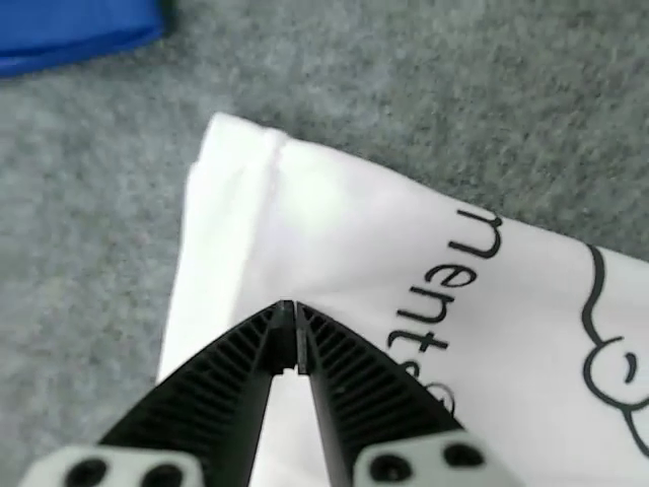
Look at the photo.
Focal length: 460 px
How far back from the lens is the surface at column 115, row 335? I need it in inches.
5.2
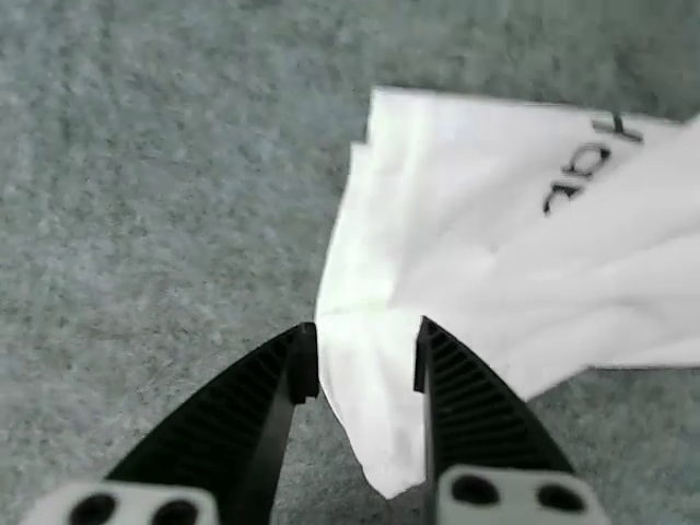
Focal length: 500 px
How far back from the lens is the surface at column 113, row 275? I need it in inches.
7.0
